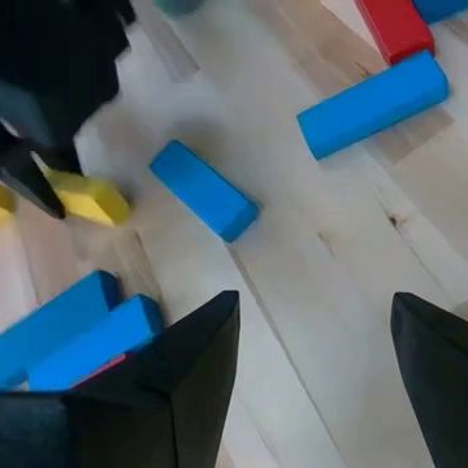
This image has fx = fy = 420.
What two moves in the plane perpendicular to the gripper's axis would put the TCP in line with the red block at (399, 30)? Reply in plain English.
It's 5.3 cm right and 8.3 cm up in the gripper's frame.
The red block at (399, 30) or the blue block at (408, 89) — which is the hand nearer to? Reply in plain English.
The blue block sits closer.
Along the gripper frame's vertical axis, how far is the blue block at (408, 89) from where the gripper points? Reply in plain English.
It's 5.4 cm up.
